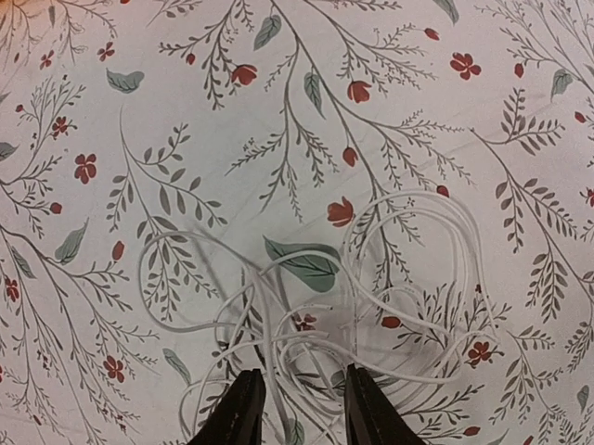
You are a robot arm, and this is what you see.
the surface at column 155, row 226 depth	13.3 cm.
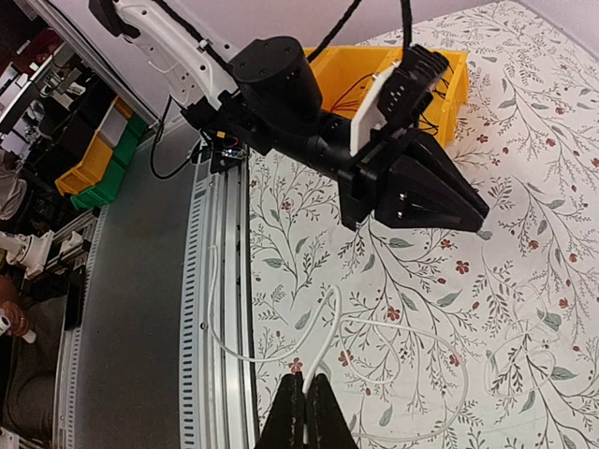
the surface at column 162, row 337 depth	46.5 cm.
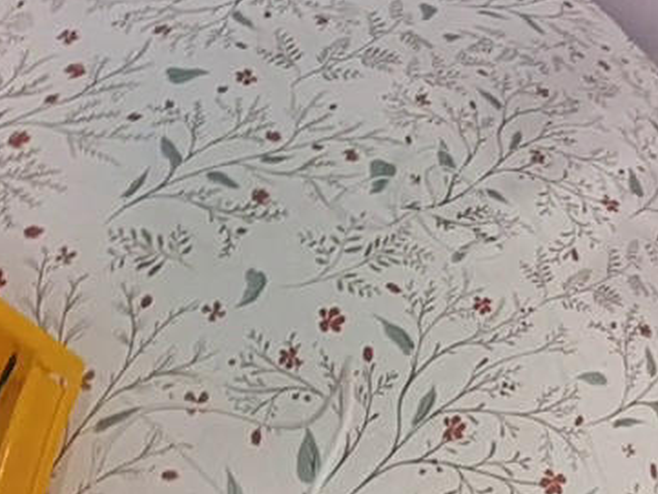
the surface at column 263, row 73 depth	45.5 cm.
